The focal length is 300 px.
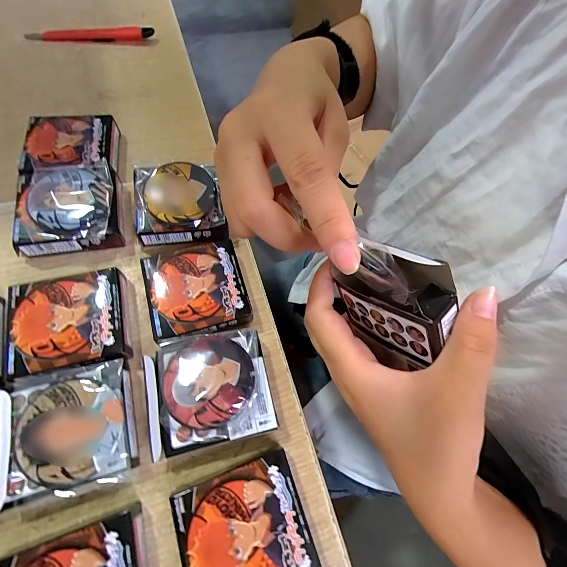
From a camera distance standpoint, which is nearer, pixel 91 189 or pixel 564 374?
pixel 564 374

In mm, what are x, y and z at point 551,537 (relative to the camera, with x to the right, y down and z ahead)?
(138, 131, 156)

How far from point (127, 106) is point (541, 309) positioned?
1.338 feet

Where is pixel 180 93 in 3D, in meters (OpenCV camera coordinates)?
(-0.116, -0.214, 0.342)

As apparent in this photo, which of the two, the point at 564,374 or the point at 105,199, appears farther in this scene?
the point at 105,199

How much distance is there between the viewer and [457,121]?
0.233 m

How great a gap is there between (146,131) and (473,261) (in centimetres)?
32.5

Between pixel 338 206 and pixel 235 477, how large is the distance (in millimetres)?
166

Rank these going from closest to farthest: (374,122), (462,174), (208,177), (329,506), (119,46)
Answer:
(329,506)
(462,174)
(208,177)
(374,122)
(119,46)

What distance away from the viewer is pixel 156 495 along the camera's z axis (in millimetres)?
190

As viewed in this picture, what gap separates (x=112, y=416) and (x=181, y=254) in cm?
11.7

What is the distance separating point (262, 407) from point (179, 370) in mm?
58

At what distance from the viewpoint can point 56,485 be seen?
0.543 feet

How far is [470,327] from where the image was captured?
0.132 metres

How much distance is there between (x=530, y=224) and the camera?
178 mm

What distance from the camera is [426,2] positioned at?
0.735ft

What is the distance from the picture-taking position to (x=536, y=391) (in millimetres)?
177

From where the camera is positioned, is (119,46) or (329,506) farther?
(119,46)

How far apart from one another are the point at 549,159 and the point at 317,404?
0.308m

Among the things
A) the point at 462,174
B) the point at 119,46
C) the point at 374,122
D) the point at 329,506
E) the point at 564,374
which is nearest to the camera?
the point at 564,374

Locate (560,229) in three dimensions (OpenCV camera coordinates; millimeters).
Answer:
(141, -27, 155)

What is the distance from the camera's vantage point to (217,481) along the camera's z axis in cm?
17.9

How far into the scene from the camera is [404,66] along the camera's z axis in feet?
0.812
